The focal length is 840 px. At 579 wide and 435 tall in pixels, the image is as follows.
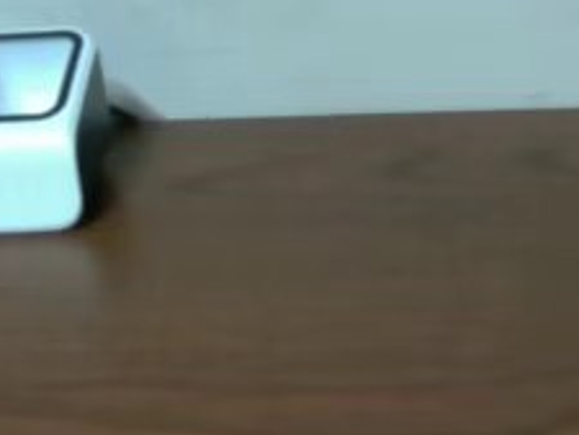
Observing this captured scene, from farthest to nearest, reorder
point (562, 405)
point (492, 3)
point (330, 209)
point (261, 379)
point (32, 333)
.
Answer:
point (492, 3), point (330, 209), point (32, 333), point (261, 379), point (562, 405)

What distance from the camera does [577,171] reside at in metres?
0.52

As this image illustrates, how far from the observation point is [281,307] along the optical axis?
0.42m

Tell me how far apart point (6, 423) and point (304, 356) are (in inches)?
5.23

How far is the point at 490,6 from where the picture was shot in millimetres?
569

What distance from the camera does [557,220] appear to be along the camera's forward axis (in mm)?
469

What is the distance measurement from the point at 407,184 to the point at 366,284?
0.11m

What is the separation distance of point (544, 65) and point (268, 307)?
0.974 feet

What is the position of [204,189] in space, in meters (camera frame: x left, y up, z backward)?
(0.053, 0.017, -0.532)

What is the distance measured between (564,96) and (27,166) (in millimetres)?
371

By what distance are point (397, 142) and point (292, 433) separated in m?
0.28

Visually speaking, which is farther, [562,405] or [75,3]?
[75,3]

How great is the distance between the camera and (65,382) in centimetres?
38.0

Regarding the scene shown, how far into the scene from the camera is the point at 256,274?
1.458 feet

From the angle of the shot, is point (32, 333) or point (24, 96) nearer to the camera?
point (32, 333)

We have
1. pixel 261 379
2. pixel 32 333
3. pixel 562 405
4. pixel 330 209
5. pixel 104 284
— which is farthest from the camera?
pixel 330 209

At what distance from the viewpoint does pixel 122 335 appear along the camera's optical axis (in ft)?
1.33

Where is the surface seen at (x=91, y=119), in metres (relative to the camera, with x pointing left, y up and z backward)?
(0.120, 0.059, -0.516)

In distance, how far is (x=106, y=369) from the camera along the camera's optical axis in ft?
1.26

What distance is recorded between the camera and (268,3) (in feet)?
1.91

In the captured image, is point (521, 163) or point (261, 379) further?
point (521, 163)

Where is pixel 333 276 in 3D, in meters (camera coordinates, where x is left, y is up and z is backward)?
(-0.023, -0.031, -0.437)

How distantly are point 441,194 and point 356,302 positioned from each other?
4.77 inches
